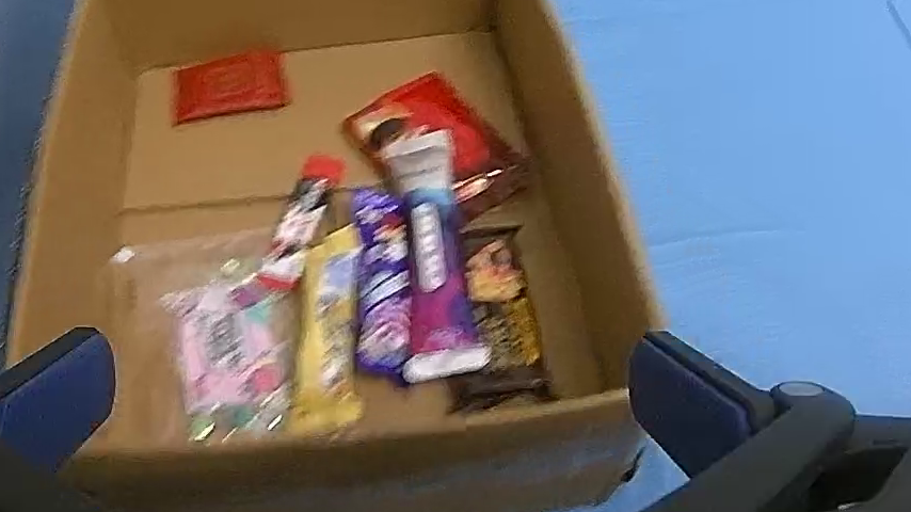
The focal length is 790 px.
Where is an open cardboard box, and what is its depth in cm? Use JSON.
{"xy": [570, 115], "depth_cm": 41.8}
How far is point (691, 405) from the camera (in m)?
0.109
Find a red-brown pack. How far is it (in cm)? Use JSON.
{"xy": [447, 117], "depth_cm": 51.5}
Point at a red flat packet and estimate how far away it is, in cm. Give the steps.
Location: (228, 85)
Edge pixels: (173, 95), (285, 77)
Size in pixels = sqrt((285 - 173)^2 + (95 - 77)^2) = 113 px
True size: about 8.2 cm
Distance = focal length * true size / size in pixels = 790 * 8.2 / 113 = 57.3 cm
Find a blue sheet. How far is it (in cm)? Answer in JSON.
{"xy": [879, 126], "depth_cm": 51.4}
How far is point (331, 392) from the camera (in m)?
0.379
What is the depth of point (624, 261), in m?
0.345
